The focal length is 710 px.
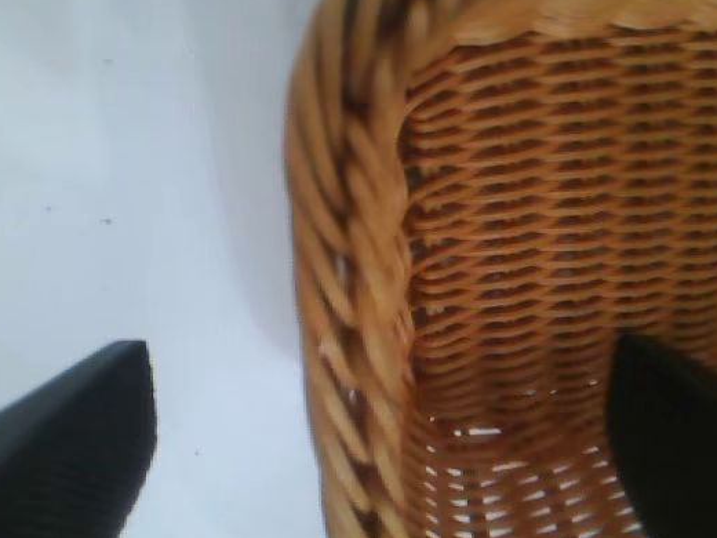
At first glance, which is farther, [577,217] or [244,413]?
[244,413]

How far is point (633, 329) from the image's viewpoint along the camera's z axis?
216mm

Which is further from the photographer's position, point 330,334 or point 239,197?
point 239,197

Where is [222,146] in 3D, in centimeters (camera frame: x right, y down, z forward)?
(-3.7, -3.3, 19.4)

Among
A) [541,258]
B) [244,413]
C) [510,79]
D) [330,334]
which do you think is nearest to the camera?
[330,334]

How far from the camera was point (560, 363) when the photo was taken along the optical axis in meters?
0.215

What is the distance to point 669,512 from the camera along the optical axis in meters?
0.103

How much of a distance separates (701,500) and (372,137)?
6.5 cm

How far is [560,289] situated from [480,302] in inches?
1.01

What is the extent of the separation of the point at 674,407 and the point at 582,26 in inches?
4.14

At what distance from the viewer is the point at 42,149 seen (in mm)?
184

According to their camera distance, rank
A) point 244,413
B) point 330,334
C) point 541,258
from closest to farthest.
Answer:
1. point 330,334
2. point 541,258
3. point 244,413

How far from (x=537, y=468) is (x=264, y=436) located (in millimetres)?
85

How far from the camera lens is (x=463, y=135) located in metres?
0.175

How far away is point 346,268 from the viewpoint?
0.104 m

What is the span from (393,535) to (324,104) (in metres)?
0.073

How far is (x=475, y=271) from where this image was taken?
19.3 centimetres

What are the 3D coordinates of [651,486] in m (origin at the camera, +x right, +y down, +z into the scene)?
(0.045, 0.033, 0.109)

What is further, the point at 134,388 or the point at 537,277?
the point at 537,277

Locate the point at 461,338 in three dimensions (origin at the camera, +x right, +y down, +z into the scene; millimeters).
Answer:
(29, 20, 204)

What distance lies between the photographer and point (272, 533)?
0.245 meters

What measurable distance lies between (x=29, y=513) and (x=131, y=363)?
0.103ft

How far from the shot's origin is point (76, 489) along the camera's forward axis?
0.099 metres
